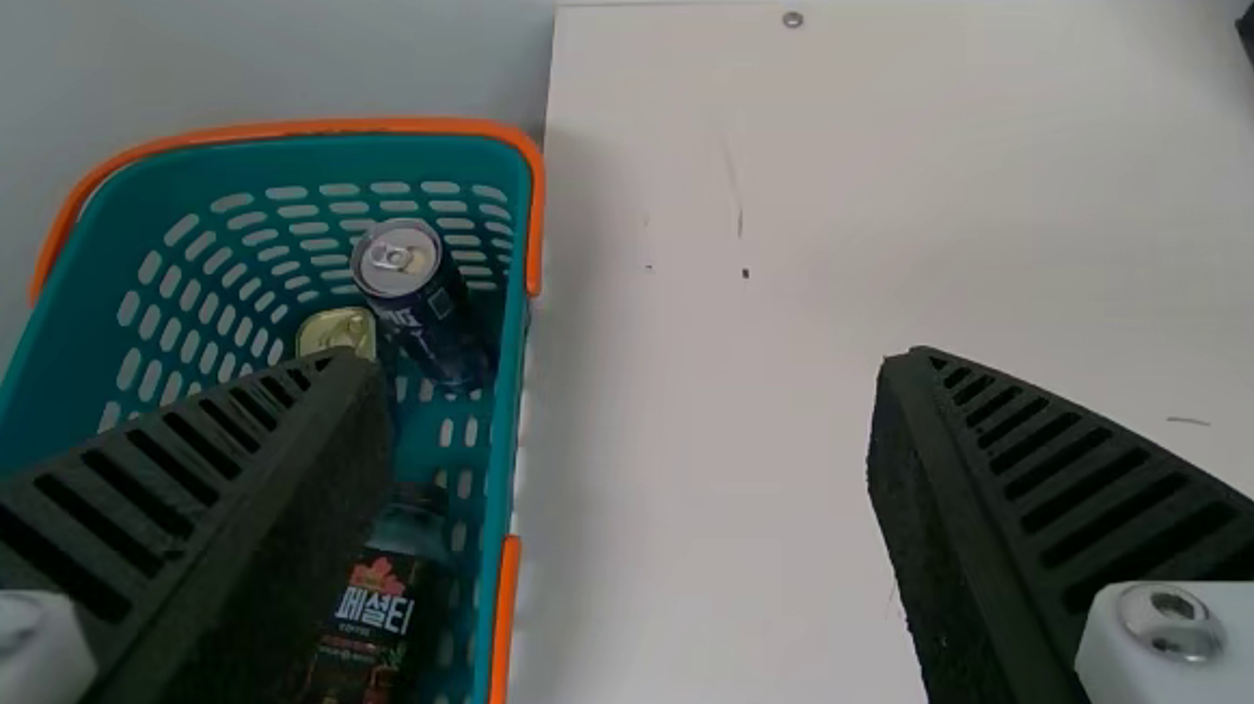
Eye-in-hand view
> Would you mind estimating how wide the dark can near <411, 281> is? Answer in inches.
Around 2.1 inches, I'd say.
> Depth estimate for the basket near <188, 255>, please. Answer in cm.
Roughly 53.5 centimeters.
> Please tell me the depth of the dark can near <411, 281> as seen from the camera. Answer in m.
The depth is 0.493 meters.
